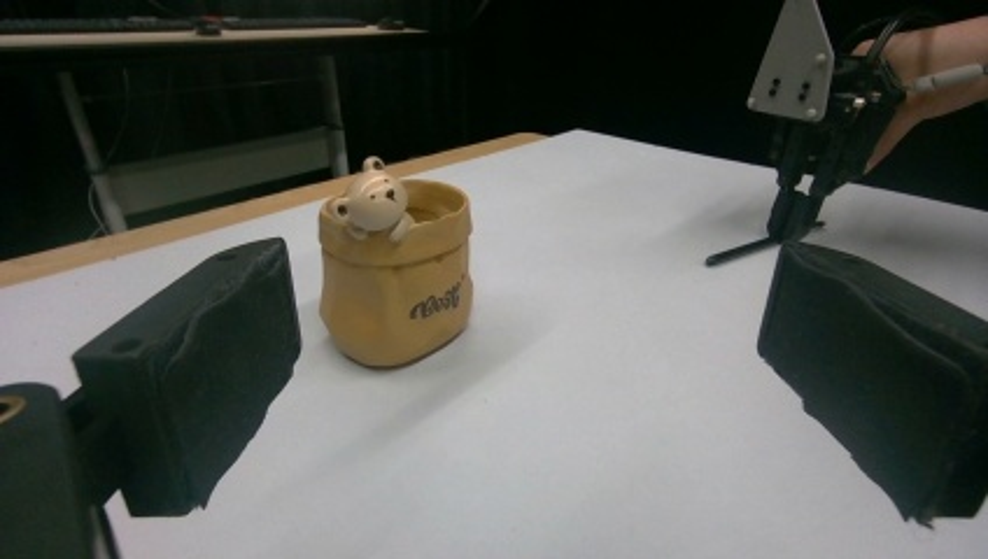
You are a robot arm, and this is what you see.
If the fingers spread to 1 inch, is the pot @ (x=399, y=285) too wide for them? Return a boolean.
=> true
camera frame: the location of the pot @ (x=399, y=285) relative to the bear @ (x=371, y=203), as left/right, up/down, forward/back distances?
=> right: 0.3 inches, then down: 1.4 inches, then forward: 1.1 inches
